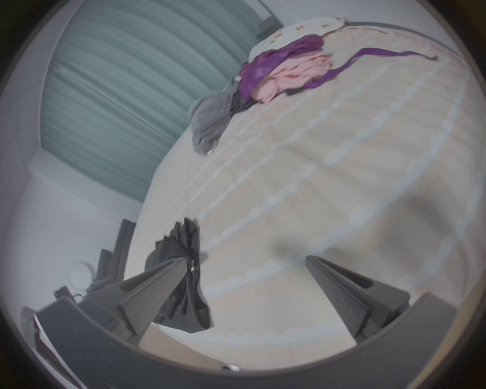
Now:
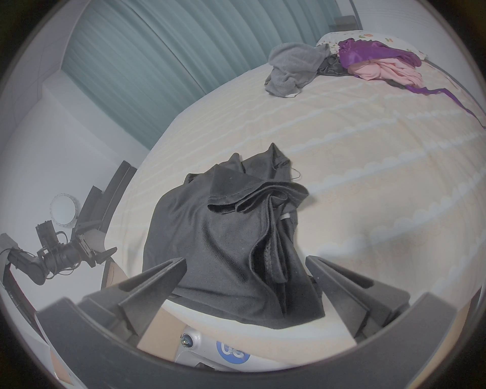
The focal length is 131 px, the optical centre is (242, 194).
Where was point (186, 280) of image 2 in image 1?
[163, 310]
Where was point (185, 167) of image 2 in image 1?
[159, 231]
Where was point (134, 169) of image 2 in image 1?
[134, 224]
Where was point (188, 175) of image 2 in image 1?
[155, 242]
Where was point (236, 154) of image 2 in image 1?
[177, 223]
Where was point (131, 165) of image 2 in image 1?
[131, 221]
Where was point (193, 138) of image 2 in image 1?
[162, 202]
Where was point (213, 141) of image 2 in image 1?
[170, 207]
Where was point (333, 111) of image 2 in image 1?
[228, 166]
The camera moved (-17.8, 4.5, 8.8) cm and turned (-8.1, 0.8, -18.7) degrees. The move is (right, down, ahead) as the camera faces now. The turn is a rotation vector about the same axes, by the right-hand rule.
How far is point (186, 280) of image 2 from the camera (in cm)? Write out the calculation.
Same point in image 1: (163, 310)
Lens distortion: too large to triangulate
Depth by eye ≈ 14.6 cm
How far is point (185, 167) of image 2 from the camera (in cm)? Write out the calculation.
Same point in image 1: (159, 231)
Lens distortion: too large to triangulate
Depth by eye ≈ 35.1 cm
